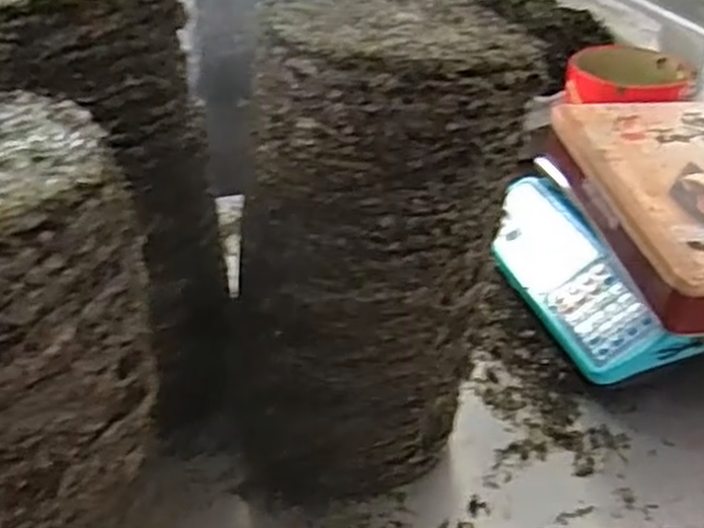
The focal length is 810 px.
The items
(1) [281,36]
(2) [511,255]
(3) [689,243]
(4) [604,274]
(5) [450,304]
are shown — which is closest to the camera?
(1) [281,36]

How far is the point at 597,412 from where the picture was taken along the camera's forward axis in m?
0.799

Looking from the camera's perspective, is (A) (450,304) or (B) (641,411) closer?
(A) (450,304)

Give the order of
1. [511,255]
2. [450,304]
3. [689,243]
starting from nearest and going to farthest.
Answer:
[450,304]
[689,243]
[511,255]

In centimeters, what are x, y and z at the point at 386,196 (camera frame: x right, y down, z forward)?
(2.3, -4.5, 54.1)

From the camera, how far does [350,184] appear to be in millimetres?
536

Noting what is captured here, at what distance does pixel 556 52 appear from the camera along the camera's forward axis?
1397 mm

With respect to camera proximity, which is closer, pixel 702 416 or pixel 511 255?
pixel 702 416

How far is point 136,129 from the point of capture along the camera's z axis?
622 millimetres

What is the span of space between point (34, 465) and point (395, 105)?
289mm

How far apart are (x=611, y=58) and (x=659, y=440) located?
0.650 metres

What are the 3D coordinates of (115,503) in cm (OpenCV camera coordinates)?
(-13.4, 13.6, 46.5)

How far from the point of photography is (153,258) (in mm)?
653

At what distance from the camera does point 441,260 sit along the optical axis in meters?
0.574

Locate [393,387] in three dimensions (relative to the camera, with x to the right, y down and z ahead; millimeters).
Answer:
(33, 97, 634)

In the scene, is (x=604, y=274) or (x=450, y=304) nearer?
(x=450, y=304)

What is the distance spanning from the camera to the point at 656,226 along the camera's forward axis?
77.2cm

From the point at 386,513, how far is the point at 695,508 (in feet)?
0.895

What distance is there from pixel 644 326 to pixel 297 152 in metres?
0.448

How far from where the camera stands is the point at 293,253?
569 mm

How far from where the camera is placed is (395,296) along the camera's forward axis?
57.7 cm

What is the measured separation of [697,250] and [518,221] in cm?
31.2

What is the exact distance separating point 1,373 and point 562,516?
19.67 inches
